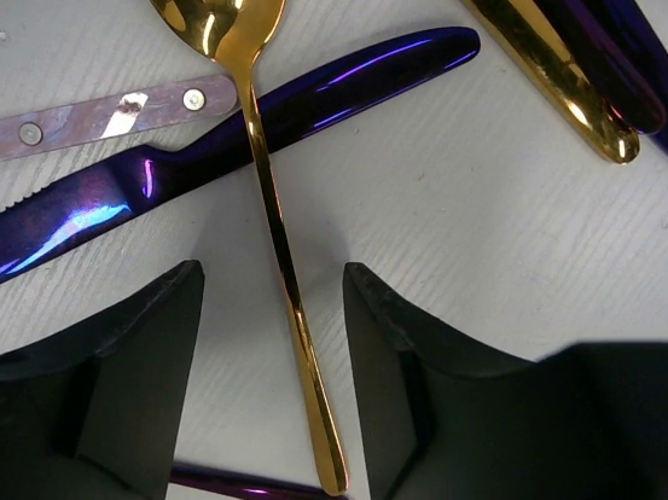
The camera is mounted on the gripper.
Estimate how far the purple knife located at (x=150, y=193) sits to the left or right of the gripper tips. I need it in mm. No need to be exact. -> left: 36 mm
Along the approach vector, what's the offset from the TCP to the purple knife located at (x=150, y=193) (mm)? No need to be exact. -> 11 mm
